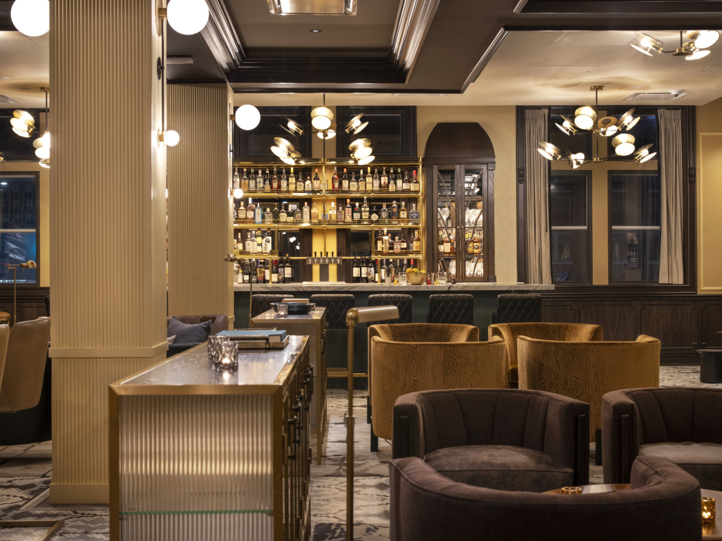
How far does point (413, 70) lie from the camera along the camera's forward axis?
20.8ft

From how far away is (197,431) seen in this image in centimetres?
177

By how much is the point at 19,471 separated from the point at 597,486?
3578 mm

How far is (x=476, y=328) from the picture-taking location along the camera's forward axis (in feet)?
15.6

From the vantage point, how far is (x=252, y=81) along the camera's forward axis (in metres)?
6.53

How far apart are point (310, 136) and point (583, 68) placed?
3.73m

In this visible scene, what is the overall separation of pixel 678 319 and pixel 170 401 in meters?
8.81

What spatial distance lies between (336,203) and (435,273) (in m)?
1.82

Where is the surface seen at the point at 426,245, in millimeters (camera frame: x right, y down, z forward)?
(941, -364, 8942)

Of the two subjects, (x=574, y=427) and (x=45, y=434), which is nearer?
(x=574, y=427)

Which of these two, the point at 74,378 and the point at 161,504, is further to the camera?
the point at 74,378

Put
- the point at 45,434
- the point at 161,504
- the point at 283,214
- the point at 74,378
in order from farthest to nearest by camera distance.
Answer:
the point at 283,214 > the point at 45,434 > the point at 74,378 > the point at 161,504

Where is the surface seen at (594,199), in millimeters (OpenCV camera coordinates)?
(3443, -1051, 9153)

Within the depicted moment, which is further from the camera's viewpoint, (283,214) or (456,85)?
(283,214)

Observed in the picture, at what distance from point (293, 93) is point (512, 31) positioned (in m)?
2.74

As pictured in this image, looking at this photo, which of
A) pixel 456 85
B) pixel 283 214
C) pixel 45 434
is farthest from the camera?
pixel 283 214

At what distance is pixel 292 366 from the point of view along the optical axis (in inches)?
84.9

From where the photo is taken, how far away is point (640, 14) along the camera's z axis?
17.3ft

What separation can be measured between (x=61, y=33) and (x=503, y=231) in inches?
270

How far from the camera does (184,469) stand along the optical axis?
1763 millimetres

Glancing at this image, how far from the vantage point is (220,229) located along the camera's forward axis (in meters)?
6.25

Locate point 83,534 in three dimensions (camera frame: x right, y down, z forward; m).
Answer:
(-1.33, 1.27, 2.94)

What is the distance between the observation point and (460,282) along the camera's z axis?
8213 millimetres
